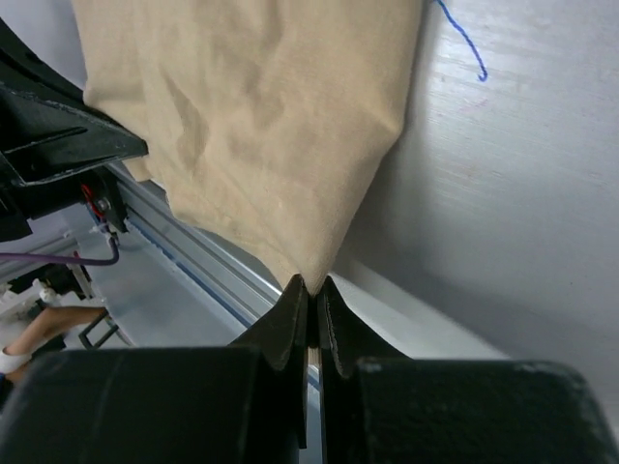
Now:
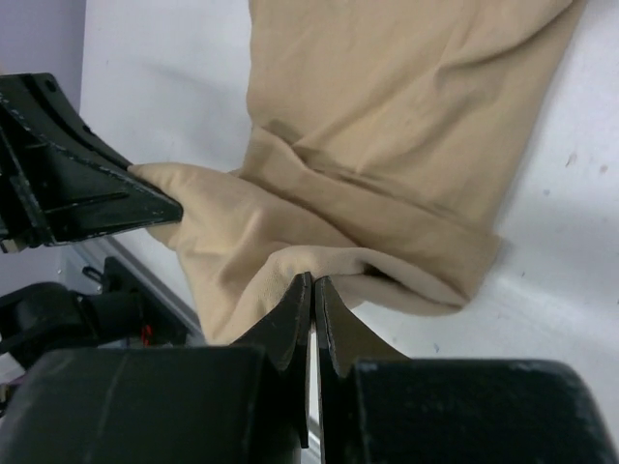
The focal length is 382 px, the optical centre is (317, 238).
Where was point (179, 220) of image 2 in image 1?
moved
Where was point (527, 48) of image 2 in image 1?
out of view
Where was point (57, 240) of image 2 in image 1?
moved
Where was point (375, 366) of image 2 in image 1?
on the gripper
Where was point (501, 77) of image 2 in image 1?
out of view
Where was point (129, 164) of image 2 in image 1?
moved
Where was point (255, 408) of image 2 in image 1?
on the gripper
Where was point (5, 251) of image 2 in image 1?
moved
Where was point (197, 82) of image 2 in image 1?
out of view
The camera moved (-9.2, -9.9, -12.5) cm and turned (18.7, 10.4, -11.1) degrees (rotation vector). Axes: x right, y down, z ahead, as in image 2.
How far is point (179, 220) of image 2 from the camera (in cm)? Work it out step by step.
Match in image 1: it moved, so can't triangulate
Estimated depth ≈ 25.3 cm
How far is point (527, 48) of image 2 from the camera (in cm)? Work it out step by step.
Match in image 1: out of view, so can't triangulate
Estimated depth ≈ 20.8 cm
